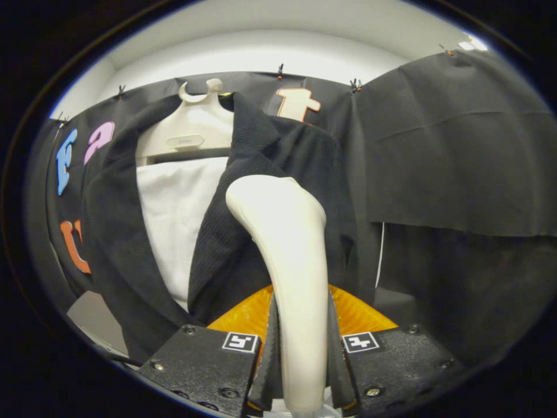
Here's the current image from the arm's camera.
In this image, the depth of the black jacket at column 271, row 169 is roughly 18.0 cm.
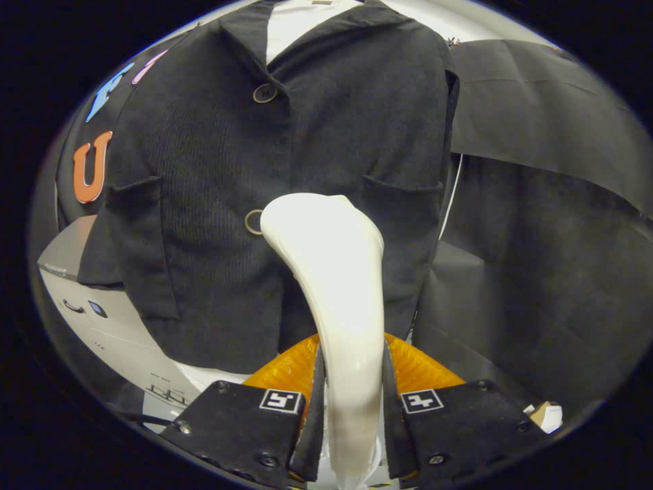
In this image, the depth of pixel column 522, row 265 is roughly 40.7 cm.
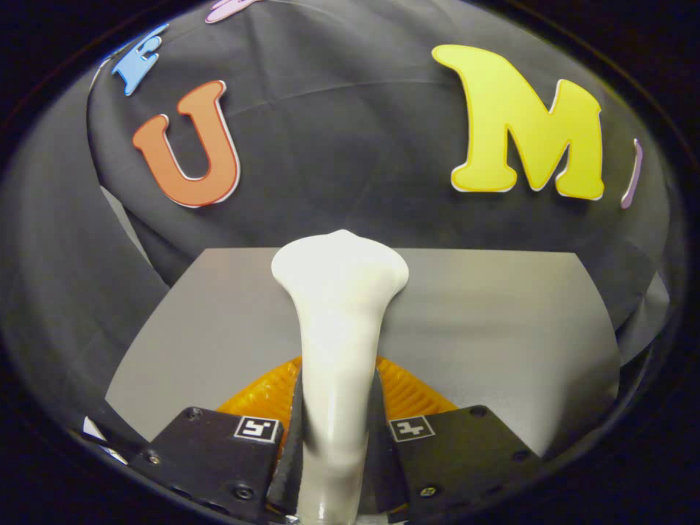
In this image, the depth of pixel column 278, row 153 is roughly 35.9 cm.
